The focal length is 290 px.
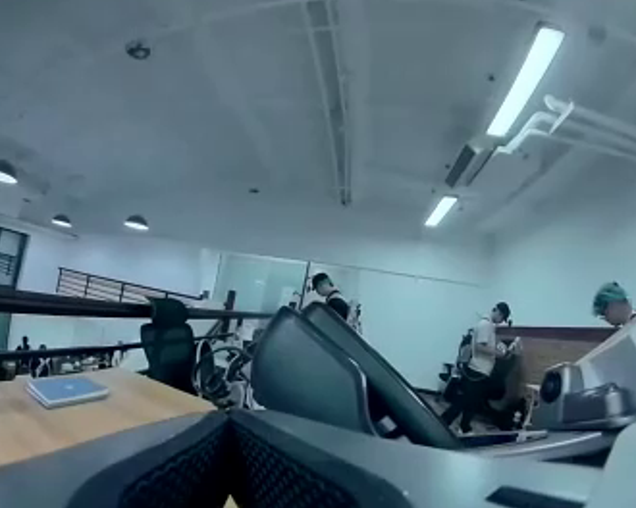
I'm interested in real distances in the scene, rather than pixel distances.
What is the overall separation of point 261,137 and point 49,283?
5.280 meters

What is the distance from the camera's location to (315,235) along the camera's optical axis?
5.742m

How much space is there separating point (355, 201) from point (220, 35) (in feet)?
13.145

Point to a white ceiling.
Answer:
[180,0]

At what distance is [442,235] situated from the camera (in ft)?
19.069

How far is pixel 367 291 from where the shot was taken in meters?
5.689

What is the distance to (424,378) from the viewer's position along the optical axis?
549.5cm

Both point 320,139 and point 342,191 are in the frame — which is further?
point 342,191

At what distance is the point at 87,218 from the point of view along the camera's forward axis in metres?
4.895

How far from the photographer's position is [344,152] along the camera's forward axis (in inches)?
159.85

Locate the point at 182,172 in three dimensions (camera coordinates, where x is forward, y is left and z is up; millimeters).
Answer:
(4453, 2212, 1441)

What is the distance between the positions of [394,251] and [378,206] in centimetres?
88.9

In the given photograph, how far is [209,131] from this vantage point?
3.544 meters

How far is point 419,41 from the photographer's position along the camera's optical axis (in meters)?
2.266

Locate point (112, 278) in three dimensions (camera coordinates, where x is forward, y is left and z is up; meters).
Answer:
(4.949, 4.170, -0.468)

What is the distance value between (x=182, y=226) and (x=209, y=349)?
4.576m

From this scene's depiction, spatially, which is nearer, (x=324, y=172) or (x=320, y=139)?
(x=320, y=139)

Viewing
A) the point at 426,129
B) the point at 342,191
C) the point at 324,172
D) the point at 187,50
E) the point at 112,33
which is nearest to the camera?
the point at 112,33
